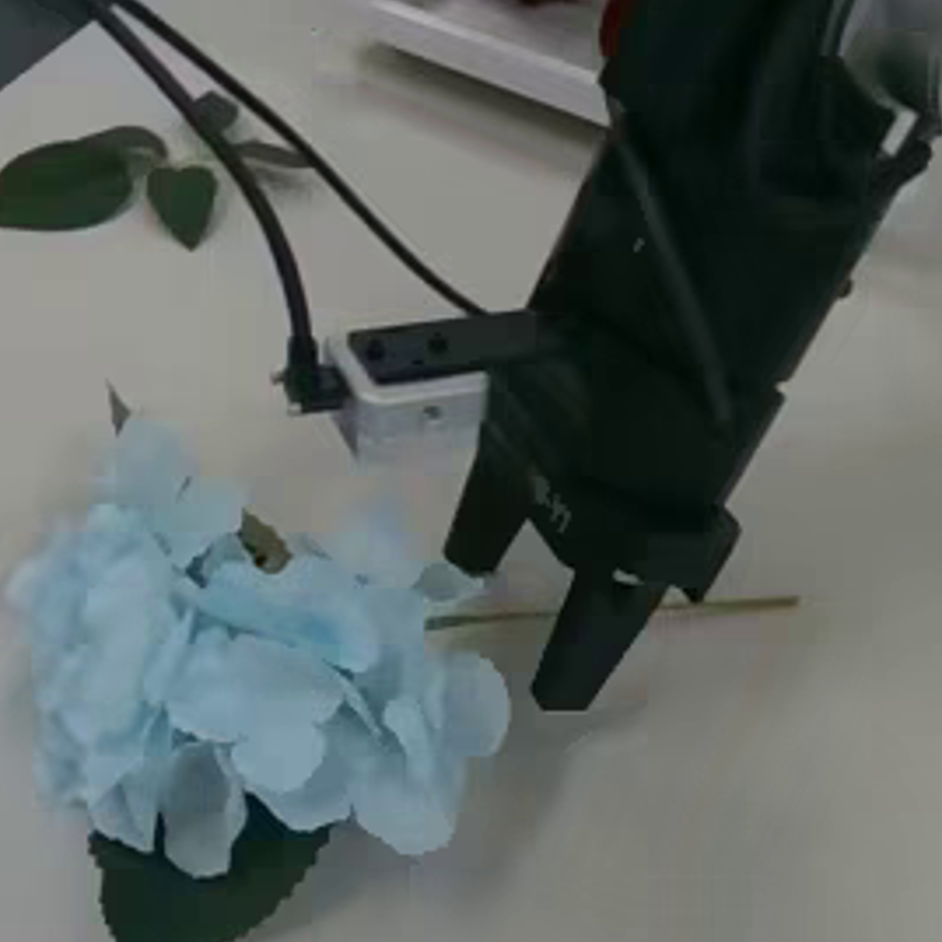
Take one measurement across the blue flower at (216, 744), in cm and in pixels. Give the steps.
True size ≈ 10.2 cm
Opposite edges: (164, 854), (311, 547)
Apparent size = √((311 − 164)² + (854 − 547)²) = 340 px
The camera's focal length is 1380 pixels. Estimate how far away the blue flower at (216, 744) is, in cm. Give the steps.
Depth = focal length × true size ÷ apparent size = 1380 × 10.2 ÷ 340 = 41.4 cm
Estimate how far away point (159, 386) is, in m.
0.56
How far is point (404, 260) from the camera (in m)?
0.65
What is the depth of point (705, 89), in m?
0.36
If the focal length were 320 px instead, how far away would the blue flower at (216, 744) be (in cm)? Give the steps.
Depth = focal length × true size ÷ apparent size = 320 × 10.2 ÷ 340 = 9.6 cm
